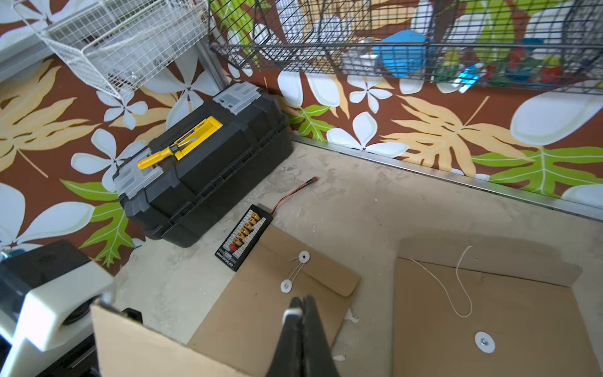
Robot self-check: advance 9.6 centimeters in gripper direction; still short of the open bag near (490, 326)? yes
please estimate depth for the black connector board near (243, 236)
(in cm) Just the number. 49.6
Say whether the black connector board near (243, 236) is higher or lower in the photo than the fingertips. higher
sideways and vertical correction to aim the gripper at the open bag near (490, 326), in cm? 28.2 right, 22.6 down
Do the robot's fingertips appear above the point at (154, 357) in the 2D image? yes
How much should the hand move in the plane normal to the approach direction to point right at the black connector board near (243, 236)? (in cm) 13.5 left, 22.9 down
